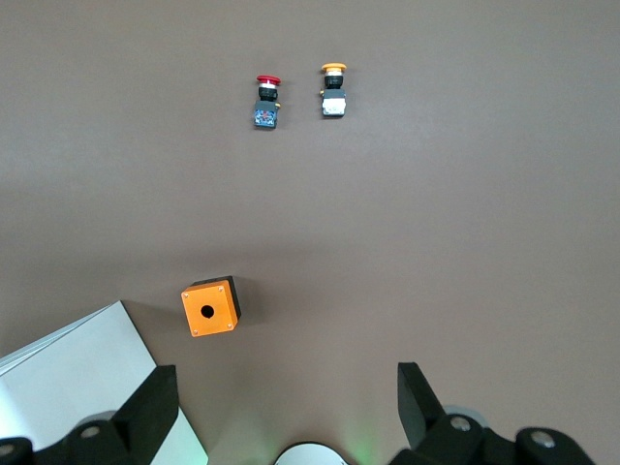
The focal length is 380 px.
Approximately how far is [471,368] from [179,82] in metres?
0.716

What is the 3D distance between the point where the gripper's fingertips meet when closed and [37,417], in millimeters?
430

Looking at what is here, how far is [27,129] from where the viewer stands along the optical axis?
631 millimetres

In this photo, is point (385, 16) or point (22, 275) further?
point (22, 275)

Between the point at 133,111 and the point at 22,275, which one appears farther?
the point at 22,275

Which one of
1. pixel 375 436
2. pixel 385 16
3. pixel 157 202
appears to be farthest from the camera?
pixel 375 436

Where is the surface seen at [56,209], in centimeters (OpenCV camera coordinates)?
(-44.9, -4.3, 65.3)

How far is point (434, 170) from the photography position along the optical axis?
2.061ft

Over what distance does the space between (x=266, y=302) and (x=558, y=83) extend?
60.8 cm

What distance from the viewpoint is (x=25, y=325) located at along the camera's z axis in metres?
0.687

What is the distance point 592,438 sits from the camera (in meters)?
0.703

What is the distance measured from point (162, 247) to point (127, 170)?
14.5 centimetres

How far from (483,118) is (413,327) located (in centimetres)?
37.8

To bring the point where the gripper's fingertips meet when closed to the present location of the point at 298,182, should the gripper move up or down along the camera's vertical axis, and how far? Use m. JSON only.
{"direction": "up", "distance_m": 0.147}

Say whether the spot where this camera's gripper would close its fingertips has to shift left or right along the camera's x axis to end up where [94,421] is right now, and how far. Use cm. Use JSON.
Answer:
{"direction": "left", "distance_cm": 5.2}

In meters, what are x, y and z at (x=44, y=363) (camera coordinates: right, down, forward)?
(-0.337, 0.163, 0.466)

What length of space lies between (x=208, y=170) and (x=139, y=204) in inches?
5.37

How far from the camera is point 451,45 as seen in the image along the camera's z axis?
595 mm

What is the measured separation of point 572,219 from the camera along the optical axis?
63.6cm

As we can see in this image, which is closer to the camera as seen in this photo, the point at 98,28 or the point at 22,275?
the point at 98,28

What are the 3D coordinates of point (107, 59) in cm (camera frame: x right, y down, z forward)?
(-33.7, -28.7, 61.0)

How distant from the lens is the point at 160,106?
0.621 meters

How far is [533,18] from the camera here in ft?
1.921

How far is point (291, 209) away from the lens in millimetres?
645

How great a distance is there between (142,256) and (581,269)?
773 millimetres

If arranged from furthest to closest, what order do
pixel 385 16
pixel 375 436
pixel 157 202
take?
pixel 375 436 > pixel 157 202 > pixel 385 16

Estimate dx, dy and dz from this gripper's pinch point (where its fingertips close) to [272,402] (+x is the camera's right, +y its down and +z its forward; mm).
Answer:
(-64, 259, 543)
